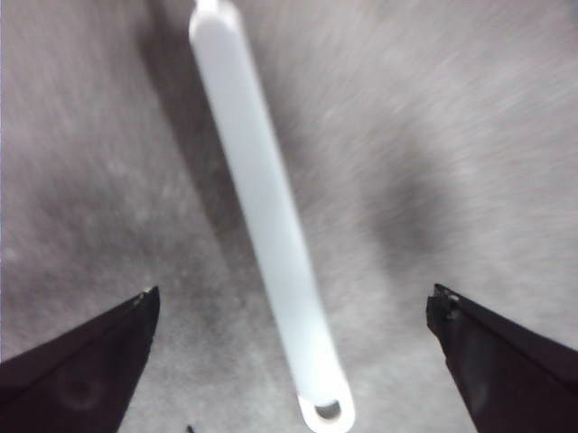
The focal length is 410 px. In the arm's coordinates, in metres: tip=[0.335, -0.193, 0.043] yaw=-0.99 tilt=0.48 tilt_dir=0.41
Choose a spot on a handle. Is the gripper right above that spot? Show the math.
Handle: pixel (266, 225)
Where the gripper would land: (289, 293)
Gap right in the image ≈ -0.009 m
Gap up in the image ≈ 0.026 m
Image right, in the arm's axes = (cos(yaw), sin(yaw)) = (cos(-0.99), sin(-0.99)) = (0.549, -0.836)
Image up, in the arm's axes = (-sin(yaw), cos(yaw)) = (0.836, 0.549)
Move = gap right × image right + gap up × image up = -0.009 × (0.549, -0.836) + 0.026 × (0.836, 0.549) = (0.017, 0.022) m
New position = tip + move = (0.335, -0.193) + (0.017, 0.022) = (0.352, -0.171) m
Length of the move = √(0.017² + 0.022²) = 0.028 m
Lined up (within 0.02 m)? 0.028 ≥ 0.02, so no
